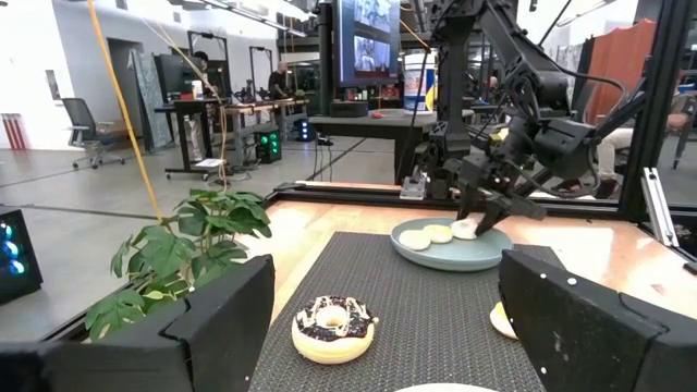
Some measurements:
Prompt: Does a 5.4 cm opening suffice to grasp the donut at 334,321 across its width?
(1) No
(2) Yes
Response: 1

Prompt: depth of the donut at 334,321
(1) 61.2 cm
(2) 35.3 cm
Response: 2

